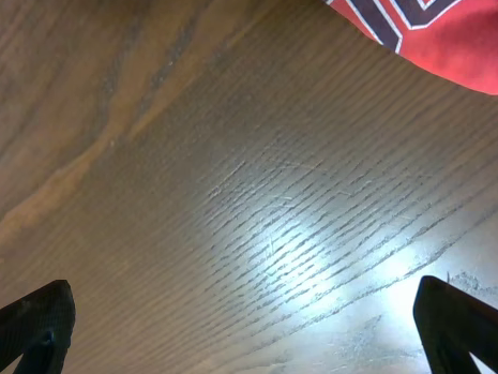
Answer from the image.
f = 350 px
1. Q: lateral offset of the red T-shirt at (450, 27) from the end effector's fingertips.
About 9.3 centimeters to the right, I think.
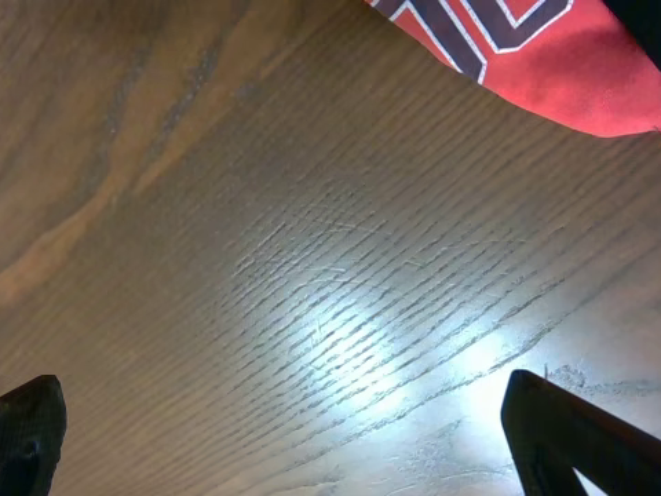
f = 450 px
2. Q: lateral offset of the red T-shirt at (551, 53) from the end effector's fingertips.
About 9.4 centimeters to the right, I think.
